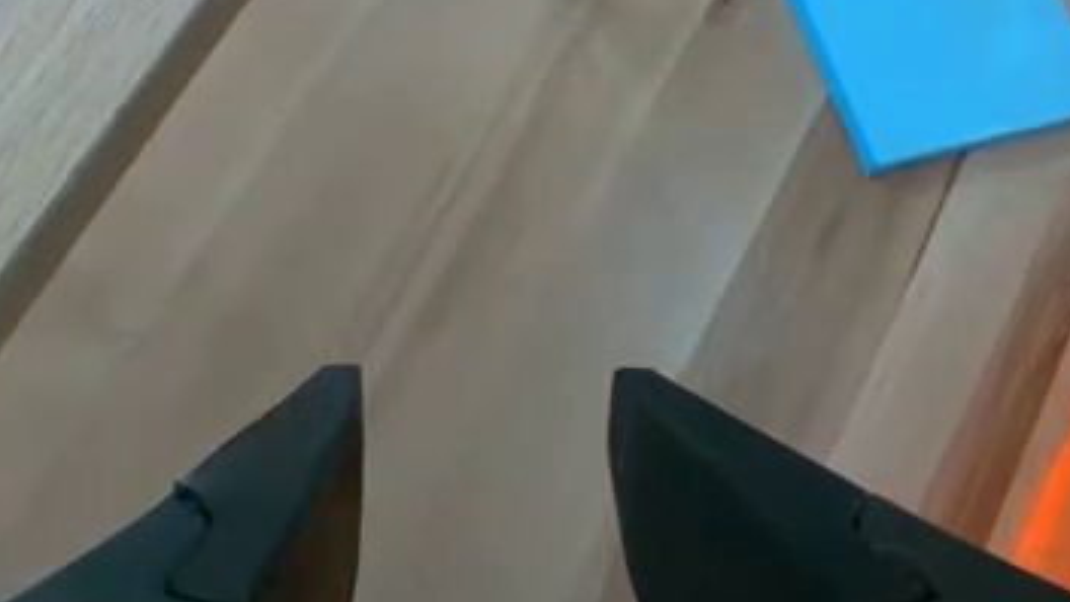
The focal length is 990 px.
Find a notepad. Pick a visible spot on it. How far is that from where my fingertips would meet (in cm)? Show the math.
Where the fingertips would meet: at (506, 419), depth ≈ 11.0 cm
Notepad: at (959, 68), depth ≈ 29.2 cm
Forward = object depth - fingertip depth = 29.2 - 11.0 = 18.2 cm
Right of the fingertips ≈ 15.2 cm
Down from the fingertips ≈ -7.2 cm
Total distance = √(forward² + right² + down²) = √(18.2² + 15.2² + (-7.2)²) = 24.8 cm
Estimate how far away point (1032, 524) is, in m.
0.25
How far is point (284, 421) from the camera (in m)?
0.09
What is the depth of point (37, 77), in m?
0.13
